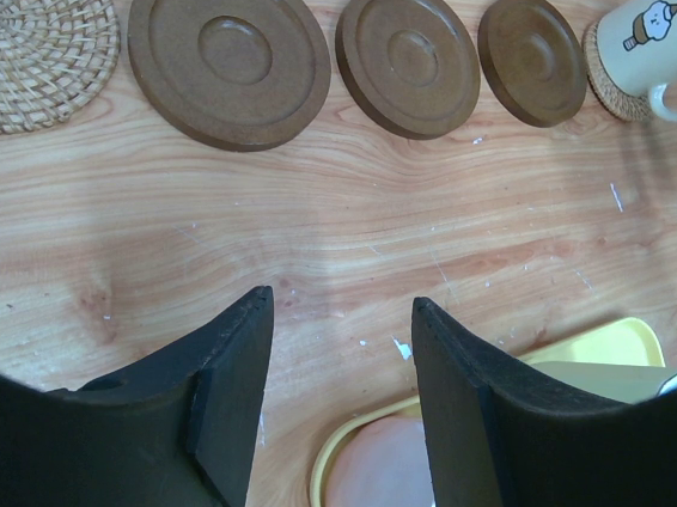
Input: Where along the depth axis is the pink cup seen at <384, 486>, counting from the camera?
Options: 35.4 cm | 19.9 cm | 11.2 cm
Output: 19.9 cm
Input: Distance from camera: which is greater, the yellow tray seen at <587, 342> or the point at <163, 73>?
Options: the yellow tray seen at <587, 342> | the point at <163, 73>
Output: the yellow tray seen at <587, 342>
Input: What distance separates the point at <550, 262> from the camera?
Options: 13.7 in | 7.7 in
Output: 13.7 in
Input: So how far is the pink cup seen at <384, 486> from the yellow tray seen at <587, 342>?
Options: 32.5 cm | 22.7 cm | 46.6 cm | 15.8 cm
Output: 22.7 cm
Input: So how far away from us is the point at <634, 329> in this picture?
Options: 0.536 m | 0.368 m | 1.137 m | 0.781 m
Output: 0.368 m
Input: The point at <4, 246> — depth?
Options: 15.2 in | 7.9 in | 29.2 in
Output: 7.9 in
